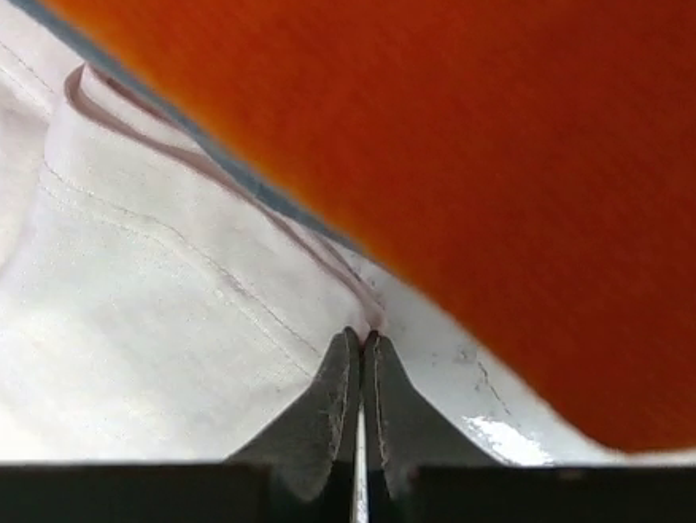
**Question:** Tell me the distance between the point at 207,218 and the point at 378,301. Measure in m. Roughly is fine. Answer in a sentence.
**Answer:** The distance of the point at 207,218 from the point at 378,301 is about 0.05 m.

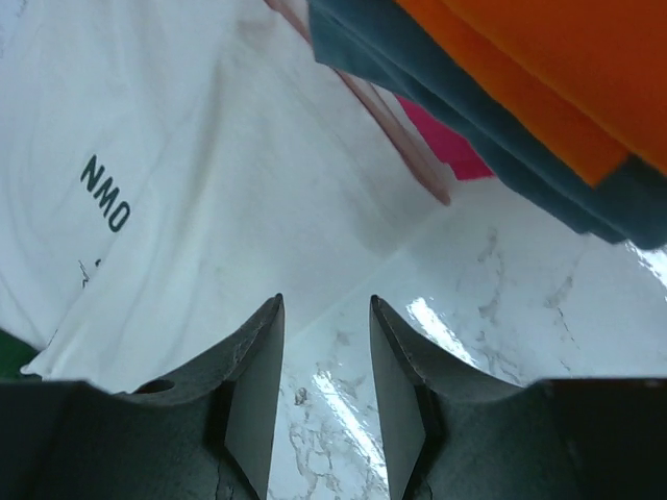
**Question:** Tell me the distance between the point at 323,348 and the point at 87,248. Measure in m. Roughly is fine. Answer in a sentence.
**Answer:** The distance of the point at 323,348 from the point at 87,248 is about 0.23 m.

